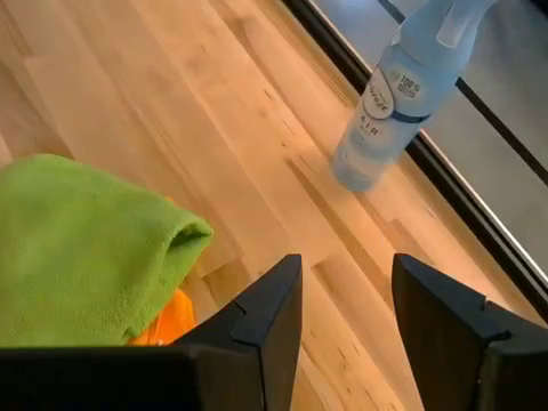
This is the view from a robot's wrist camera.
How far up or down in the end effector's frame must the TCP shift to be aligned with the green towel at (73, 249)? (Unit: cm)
7 centimetres down
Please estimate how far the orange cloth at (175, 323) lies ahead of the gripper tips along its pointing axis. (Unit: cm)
14 centimetres
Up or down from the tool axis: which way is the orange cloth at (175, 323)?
down
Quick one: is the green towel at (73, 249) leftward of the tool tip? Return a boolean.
true
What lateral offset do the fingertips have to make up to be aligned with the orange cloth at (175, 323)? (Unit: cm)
12 centimetres to the left
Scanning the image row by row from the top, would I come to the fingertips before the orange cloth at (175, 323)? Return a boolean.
true
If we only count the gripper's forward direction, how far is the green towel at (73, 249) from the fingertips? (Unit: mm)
138 millimetres
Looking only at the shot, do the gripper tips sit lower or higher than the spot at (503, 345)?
higher
